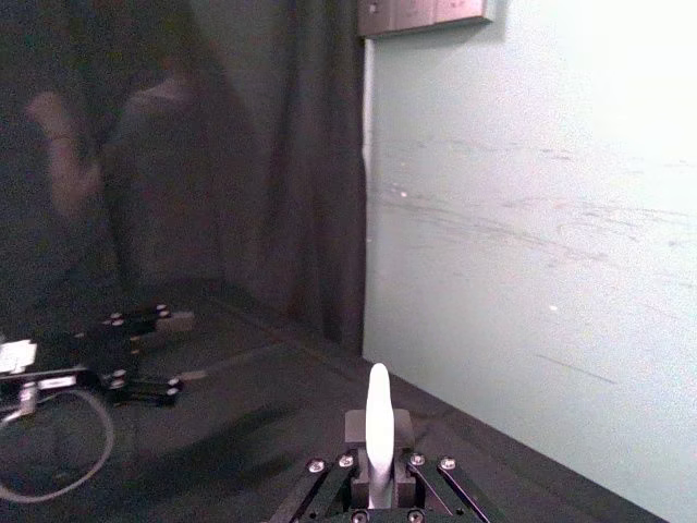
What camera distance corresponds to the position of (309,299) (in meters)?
0.97

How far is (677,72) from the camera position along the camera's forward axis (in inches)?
20.98

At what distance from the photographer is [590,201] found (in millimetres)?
632

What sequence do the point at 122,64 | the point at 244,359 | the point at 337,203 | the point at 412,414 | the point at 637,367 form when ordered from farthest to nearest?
the point at 337,203, the point at 122,64, the point at 637,367, the point at 244,359, the point at 412,414

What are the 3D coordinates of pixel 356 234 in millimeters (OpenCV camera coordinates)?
(19, -58, 917)

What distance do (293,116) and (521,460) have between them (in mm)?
697

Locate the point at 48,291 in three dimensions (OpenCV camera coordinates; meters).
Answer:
(-0.516, 0.051, 0.732)

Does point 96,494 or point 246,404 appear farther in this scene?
point 246,404

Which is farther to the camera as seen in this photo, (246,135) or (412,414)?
(246,135)

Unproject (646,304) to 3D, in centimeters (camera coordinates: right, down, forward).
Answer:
(42.7, 6.1, 60.8)

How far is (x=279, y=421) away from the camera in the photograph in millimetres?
470

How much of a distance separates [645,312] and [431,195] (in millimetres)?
396

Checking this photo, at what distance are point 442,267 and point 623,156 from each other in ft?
1.17

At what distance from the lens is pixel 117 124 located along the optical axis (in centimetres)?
70.9

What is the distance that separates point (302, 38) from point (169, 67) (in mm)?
249

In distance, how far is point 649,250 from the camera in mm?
591

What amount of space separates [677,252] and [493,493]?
0.42 meters

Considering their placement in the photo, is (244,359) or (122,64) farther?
(122,64)

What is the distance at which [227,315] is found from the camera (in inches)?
28.61

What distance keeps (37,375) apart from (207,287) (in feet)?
1.67

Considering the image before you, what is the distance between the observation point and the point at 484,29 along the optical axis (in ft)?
2.26

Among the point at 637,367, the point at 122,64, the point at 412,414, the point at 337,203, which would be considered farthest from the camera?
the point at 337,203

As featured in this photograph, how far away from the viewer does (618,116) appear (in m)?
0.59
